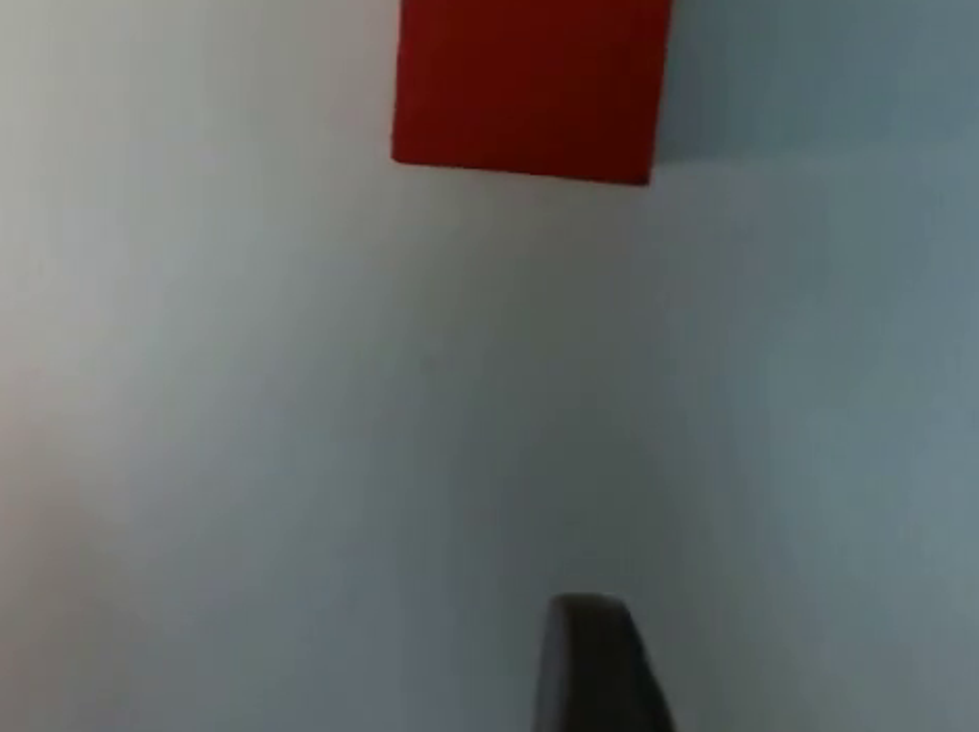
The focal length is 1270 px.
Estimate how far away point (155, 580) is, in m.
0.329
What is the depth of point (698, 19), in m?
0.274
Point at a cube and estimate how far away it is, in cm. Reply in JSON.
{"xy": [535, 36], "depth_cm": 23.2}
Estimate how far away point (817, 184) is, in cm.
27.5
